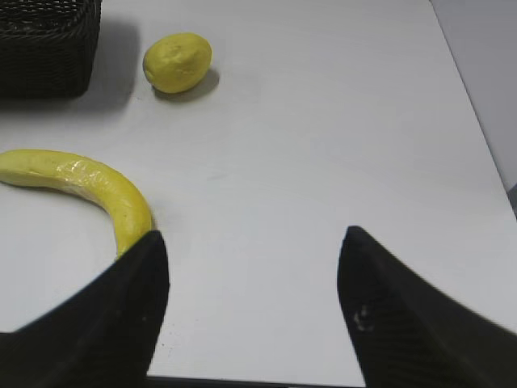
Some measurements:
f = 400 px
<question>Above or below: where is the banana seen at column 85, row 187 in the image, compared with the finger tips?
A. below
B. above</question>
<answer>B.</answer>
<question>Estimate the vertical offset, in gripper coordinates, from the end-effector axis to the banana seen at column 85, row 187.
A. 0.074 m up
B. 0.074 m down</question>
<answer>B.</answer>
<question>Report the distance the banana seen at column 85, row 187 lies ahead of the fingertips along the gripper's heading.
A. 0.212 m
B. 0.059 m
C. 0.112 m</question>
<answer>A.</answer>
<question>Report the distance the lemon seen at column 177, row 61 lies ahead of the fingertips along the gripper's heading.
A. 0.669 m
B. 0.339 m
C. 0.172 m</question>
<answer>B.</answer>
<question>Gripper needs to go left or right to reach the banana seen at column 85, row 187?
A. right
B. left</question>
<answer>B.</answer>
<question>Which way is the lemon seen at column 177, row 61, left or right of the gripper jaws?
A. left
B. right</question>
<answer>A.</answer>
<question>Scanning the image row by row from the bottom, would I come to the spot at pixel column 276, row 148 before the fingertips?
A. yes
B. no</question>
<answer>B.</answer>
